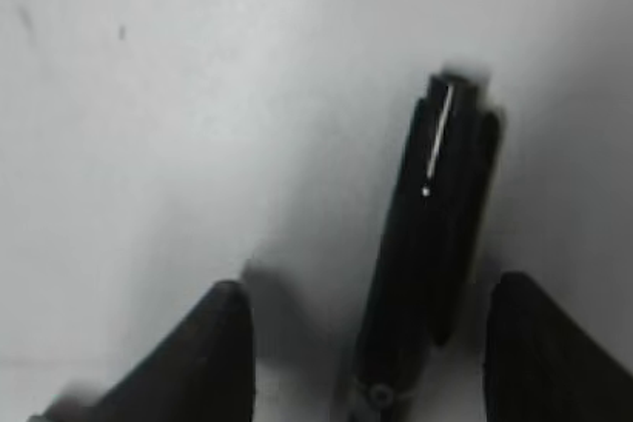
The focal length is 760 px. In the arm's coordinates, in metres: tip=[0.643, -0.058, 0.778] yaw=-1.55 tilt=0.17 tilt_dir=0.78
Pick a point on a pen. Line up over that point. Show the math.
Pen: pixel (427, 241)
Going straight down, the gripper lands at: (374, 341)
Gap right in the picture ≈ 0.007 m
Gap up in the picture ≈ 0.020 m
Picture right, in the arm's axes = (cos(yaw), sin(yaw)) = (cos(-1.55), sin(-1.55)) = (0.021, -1.000)
Picture up, in the arm's axes = (-sin(yaw), cos(yaw)) = (1.000, 0.021)
Move = gap right × picture right + gap up × picture up = 0.007 × (0.021, -1.000) + 0.020 × (1.000, 0.021) = (0.020, -0.007) m
Goal = tip + move = (0.643, -0.058) + (0.020, -0.007) = (0.663, -0.065) m
Length of the move = √(0.020² + (-0.007)²) = 0.021 m
Lined up already (within 0.02 m)? 0.021 ≥ 0.02, so no
